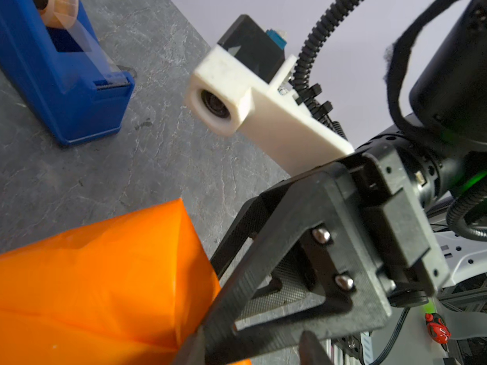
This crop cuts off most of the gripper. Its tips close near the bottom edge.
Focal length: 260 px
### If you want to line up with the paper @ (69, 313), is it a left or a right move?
left

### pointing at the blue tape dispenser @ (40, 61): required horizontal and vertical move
left: 15.1 cm, up: 8.6 cm

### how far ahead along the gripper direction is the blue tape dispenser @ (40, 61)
approximately 16.0 cm

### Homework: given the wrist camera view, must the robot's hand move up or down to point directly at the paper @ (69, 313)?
up

